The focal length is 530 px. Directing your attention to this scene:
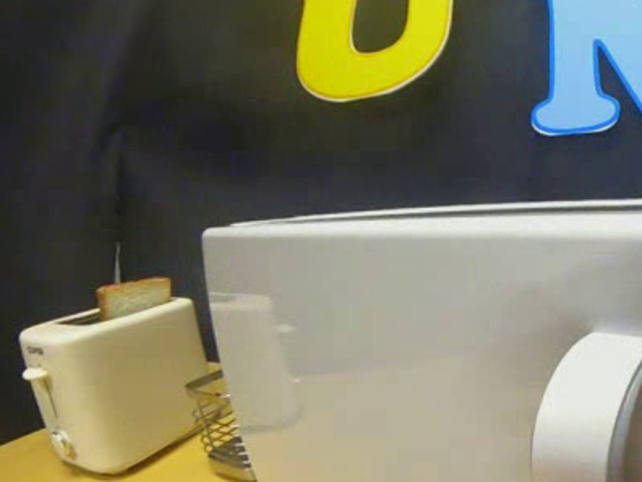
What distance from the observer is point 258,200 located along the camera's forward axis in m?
0.866

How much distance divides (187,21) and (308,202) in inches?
22.63

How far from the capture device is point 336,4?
31.12 inches

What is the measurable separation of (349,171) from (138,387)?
43.7 cm

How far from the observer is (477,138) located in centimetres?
64.5

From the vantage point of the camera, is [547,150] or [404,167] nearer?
[547,150]

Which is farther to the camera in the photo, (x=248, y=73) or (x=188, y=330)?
(x=248, y=73)

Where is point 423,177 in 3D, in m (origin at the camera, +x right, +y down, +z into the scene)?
(0.133, -0.095, 0.693)

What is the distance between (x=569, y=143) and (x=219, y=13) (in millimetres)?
750

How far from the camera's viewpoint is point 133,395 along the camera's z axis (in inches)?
20.42

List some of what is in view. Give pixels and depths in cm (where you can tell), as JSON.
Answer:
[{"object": "bread slice", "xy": [133, 297], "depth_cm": 57.3}, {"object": "white toaster", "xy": [115, 382]}, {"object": "wire basket", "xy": [224, 430]}]

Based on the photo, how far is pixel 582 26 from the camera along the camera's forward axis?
1.798 feet

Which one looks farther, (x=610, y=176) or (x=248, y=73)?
(x=248, y=73)

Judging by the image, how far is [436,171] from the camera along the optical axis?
68.1cm

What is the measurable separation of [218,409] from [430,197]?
0.401 metres

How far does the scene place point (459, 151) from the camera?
0.661 metres

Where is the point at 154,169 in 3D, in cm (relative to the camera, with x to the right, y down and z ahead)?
(-34.2, -15.7, 100.8)

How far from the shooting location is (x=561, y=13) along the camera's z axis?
0.566 metres
